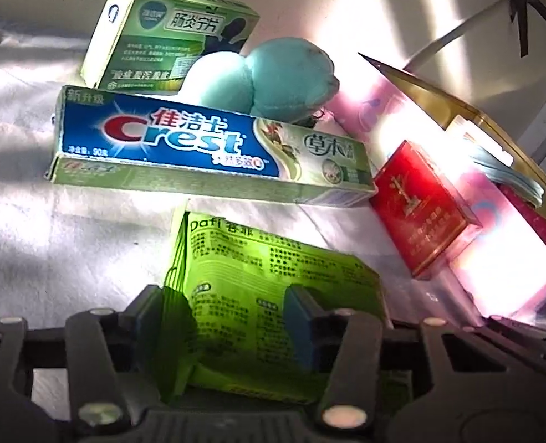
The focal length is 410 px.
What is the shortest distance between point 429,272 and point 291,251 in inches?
5.38

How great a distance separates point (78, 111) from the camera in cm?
16.8

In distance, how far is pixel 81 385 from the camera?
0.218 feet

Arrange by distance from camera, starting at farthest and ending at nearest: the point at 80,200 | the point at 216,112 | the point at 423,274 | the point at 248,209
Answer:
the point at 423,274 > the point at 248,209 > the point at 216,112 > the point at 80,200

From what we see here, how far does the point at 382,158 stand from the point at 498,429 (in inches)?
13.02

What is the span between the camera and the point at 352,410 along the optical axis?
0.215 feet

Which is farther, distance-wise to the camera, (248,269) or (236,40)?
(236,40)

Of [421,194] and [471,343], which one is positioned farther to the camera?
[421,194]

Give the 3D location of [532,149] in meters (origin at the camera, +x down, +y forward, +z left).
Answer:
(-0.121, 0.641, -0.479)

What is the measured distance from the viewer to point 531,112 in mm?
622

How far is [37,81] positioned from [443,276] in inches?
12.41

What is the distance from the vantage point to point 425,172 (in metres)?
0.27

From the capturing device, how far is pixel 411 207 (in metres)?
0.28

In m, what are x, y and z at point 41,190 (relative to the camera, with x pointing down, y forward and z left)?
(-0.014, 0.172, 0.108)

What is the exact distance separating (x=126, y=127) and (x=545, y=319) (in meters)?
0.39

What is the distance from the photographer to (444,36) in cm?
45.0

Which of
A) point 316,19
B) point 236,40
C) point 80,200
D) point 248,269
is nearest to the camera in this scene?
point 248,269

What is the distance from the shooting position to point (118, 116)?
0.588ft

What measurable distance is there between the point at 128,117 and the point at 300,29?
27.7 centimetres

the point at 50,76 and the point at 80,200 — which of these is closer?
the point at 80,200

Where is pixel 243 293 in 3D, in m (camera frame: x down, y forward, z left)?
(0.026, 0.147, 0.010)

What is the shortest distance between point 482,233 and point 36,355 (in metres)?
0.29

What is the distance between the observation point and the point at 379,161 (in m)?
0.37
